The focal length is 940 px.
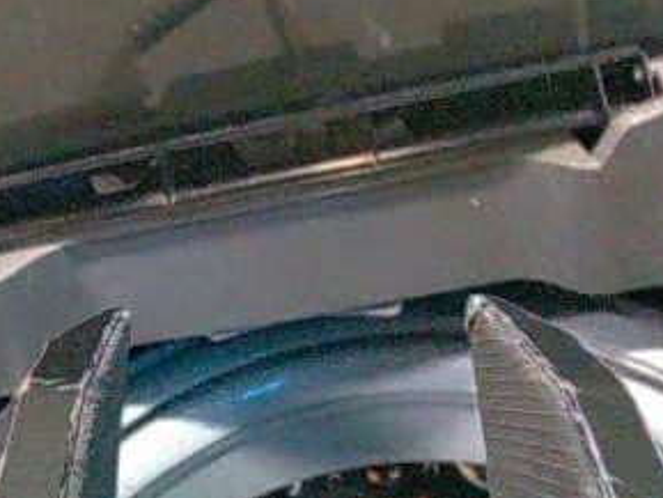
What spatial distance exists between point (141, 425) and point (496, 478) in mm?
427

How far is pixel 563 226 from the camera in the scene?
17.16 inches

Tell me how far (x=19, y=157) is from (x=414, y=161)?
0.186 m

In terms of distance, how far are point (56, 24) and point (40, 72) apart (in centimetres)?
2.4

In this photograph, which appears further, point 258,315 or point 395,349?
point 395,349

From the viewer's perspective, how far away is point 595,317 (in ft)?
1.573

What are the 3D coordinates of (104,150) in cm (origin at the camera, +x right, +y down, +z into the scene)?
(-10.9, -4.7, 43.5)

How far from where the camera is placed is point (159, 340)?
18.18 inches

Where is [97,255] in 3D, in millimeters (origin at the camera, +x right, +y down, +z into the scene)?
(-112, 3, 434)

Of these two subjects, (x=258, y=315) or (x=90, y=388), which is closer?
(x=90, y=388)

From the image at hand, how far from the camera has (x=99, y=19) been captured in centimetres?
40.7

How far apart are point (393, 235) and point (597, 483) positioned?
0.361 m

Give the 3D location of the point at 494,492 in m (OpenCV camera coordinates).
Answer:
(0.018, 0.027, 0.109)

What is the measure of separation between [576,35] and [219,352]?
0.247 meters

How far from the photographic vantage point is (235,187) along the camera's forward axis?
43.6 cm

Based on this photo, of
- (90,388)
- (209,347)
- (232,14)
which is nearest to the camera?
(90,388)

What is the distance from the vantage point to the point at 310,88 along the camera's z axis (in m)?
0.430

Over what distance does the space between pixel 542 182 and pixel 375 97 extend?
82mm

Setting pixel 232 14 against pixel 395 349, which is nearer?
pixel 232 14

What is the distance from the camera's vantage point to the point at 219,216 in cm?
42.9

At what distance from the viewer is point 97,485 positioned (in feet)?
0.272

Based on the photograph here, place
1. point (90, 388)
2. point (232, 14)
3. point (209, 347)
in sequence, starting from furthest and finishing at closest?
point (209, 347) → point (232, 14) → point (90, 388)

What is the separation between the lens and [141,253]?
1.431 feet
